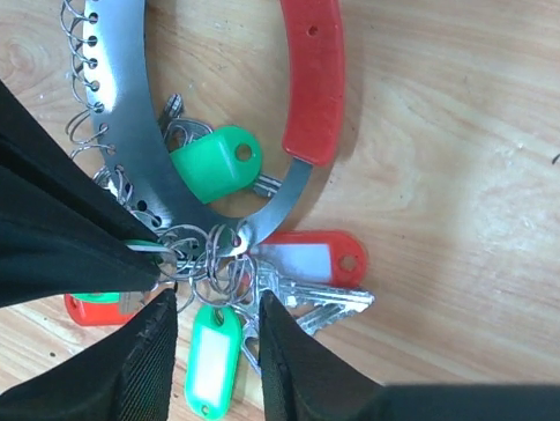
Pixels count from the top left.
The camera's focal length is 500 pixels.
Would you mind estimating how wide the green-capped key at pixel [215, 344] is? Answer: 1.9 cm
Not the length, the width: how wide is the red-capped key at pixel [318, 257]? Answer: 1.7 cm
What length does the red-capped key at pixel [318, 257] have? Answer: 3.9 cm
